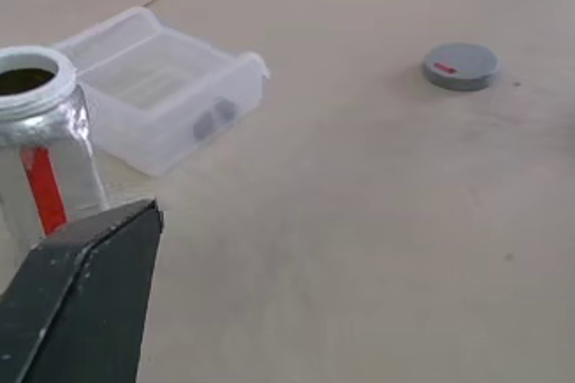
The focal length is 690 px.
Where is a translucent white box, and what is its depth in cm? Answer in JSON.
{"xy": [141, 60], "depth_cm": 44.4}
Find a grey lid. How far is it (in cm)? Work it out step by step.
Location: (458, 67)
Endpoints: (422, 67), (498, 67)
Span in the image = 498 − 422 = 76 px
Actual span ≈ 4.8 cm
Depth = focal length × actual span ÷ span in the image = 690 × 4.8 ÷ 76 = 43.6 cm
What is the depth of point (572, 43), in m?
0.480
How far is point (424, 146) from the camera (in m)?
0.391
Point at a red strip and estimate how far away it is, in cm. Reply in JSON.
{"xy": [36, 157], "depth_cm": 25.6}
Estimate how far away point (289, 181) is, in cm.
36.8
